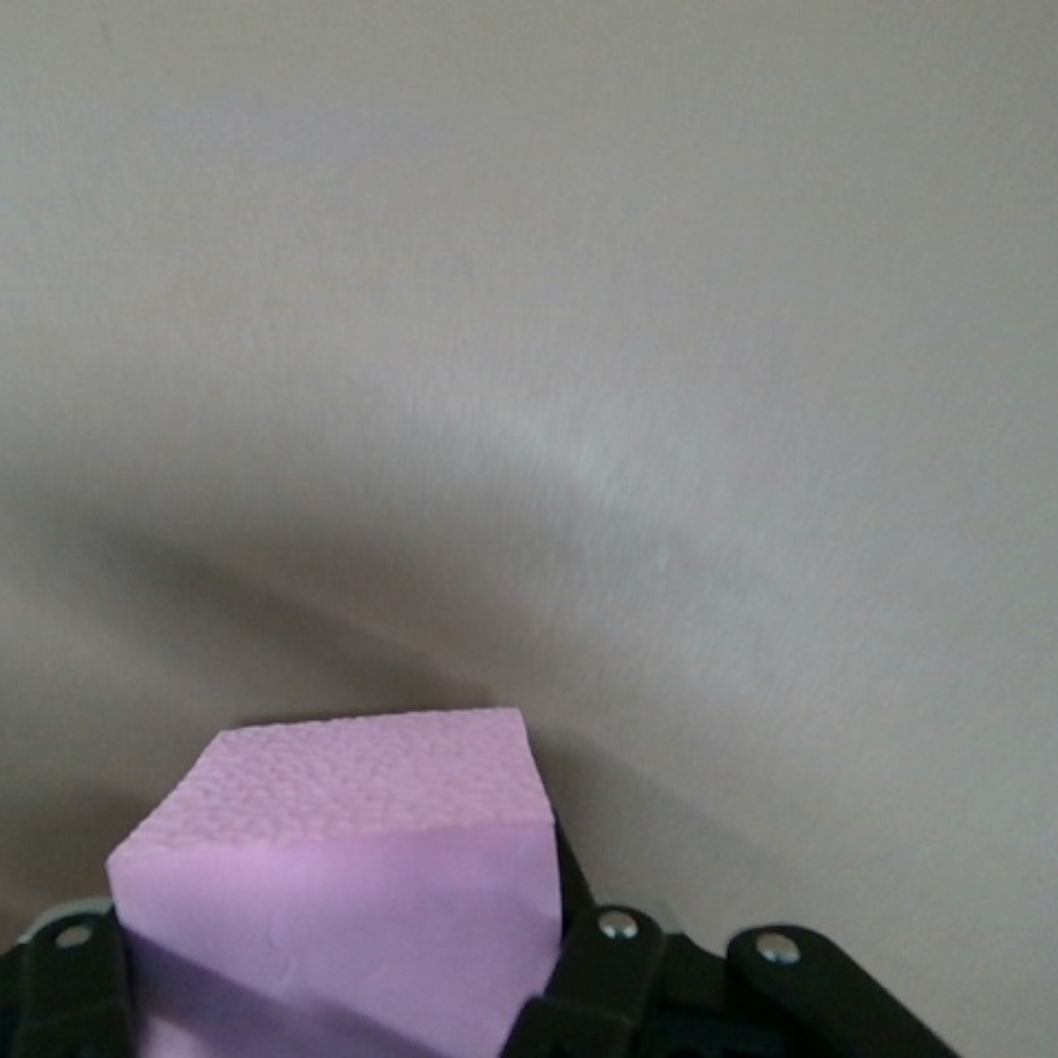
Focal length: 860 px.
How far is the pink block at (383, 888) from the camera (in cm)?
11.7
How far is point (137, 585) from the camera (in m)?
0.186
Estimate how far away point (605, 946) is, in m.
0.109
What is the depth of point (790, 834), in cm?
18.0
